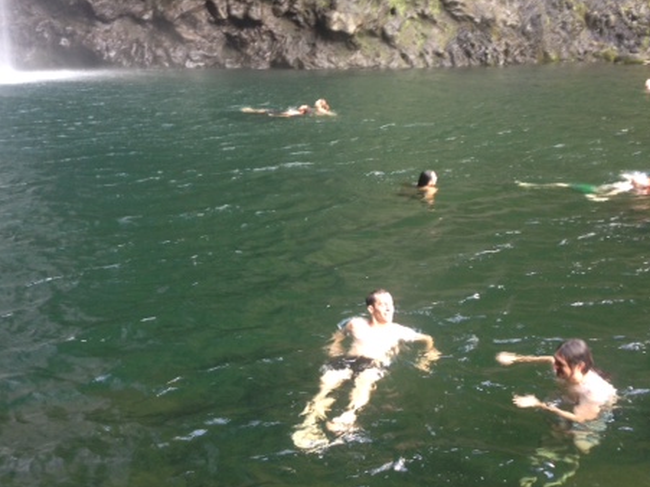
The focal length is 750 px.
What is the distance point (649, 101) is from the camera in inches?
1155

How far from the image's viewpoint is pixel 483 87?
3521 cm

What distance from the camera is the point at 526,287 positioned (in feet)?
37.0

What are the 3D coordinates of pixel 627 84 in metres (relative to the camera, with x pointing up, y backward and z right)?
(7.44, -35.08, 14.14)

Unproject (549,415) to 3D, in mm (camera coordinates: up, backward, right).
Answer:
(-1799, -7845, 2349)

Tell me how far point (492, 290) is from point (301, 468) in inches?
203

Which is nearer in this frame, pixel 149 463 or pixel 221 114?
pixel 149 463

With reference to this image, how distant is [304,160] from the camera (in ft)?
66.2

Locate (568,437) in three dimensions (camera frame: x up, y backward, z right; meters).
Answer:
(-1.93, -7.49, 2.43)

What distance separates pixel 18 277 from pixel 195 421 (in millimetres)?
5404

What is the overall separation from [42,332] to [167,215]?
5532mm

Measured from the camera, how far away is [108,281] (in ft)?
38.1

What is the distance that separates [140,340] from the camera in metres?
9.66

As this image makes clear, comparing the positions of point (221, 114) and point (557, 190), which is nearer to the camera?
point (557, 190)

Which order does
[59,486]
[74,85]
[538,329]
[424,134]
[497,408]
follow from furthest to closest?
[74,85] > [424,134] > [538,329] > [497,408] > [59,486]

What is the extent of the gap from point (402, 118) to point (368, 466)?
68.7 ft

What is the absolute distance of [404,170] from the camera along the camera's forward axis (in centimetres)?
1888

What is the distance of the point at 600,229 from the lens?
14.0 metres

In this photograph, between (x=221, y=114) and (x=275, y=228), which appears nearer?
(x=275, y=228)

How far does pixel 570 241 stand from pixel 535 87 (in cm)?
2327

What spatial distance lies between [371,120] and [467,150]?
241 inches

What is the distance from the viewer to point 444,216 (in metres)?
15.0

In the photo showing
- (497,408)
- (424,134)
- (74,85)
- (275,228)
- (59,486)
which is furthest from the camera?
(74,85)
